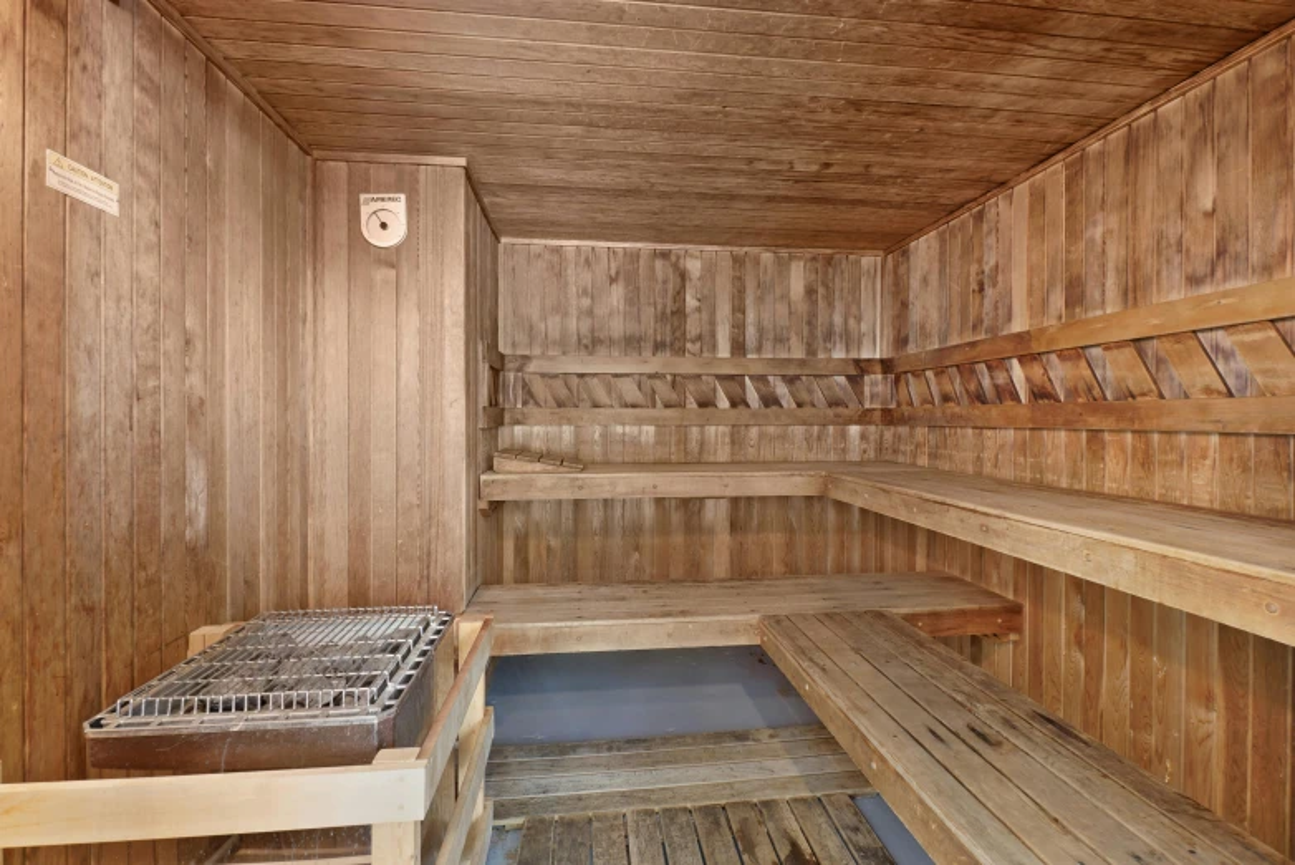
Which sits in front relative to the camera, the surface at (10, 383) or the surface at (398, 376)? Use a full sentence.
Checking the surface at (10, 383) against the surface at (398, 376), the one with less depth is the surface at (10, 383).

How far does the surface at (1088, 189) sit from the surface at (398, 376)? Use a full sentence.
The distance from the surface at (398, 376) to the surface at (1088, 189) is 194 cm.

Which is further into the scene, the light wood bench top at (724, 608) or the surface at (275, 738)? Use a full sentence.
Of the light wood bench top at (724, 608) and the surface at (275, 738), the more remote from the camera is the light wood bench top at (724, 608).

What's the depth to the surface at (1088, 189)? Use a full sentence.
Relative to the camera, the surface at (1088, 189) sits at a depth of 178 cm.

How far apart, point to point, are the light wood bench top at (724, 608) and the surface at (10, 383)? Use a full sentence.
The Euclidean distance from the light wood bench top at (724, 608) to the surface at (10, 383) measures 172 cm.

